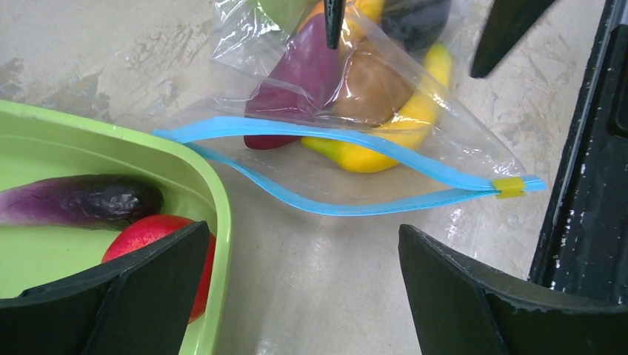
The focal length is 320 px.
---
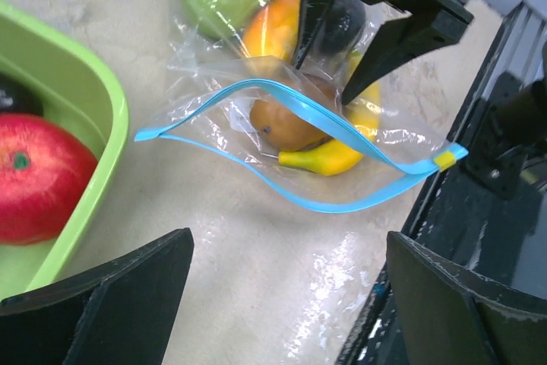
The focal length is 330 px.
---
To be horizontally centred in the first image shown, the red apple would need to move right.
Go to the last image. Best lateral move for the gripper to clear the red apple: right.
